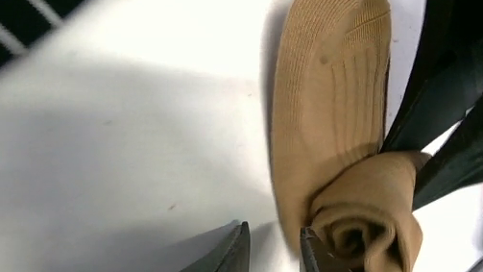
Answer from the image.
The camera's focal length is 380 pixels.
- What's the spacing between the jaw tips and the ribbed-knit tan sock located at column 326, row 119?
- ~5.8 centimetres
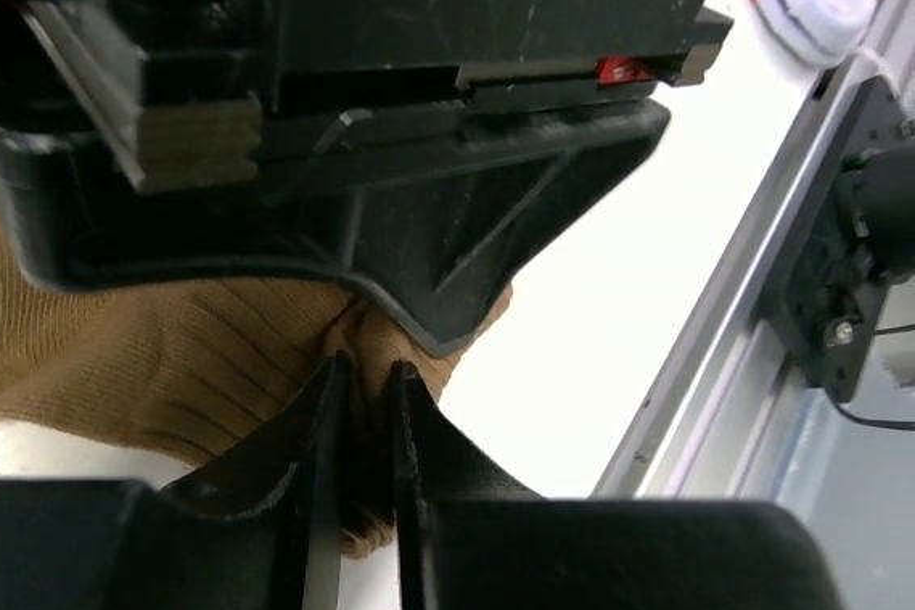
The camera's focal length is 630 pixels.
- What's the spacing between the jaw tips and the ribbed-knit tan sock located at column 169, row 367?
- ~4.6 centimetres
